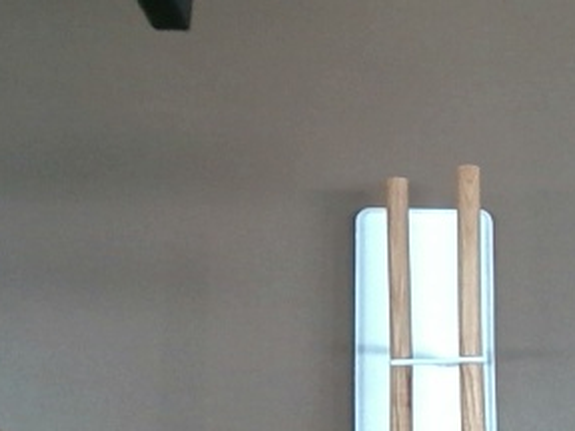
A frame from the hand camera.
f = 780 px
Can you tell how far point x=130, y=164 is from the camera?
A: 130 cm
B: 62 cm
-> B
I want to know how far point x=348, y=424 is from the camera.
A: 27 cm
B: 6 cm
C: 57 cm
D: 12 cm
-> C
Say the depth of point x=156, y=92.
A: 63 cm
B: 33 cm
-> A
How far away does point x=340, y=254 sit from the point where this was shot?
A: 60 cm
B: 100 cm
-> A
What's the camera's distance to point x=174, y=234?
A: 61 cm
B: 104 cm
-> A
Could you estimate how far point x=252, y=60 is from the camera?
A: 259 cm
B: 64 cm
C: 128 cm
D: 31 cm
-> B
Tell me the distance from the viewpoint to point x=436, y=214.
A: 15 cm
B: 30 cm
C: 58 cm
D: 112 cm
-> C
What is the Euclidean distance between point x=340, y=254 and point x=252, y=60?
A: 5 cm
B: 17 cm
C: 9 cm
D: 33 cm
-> B
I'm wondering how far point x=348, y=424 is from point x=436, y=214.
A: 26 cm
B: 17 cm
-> B
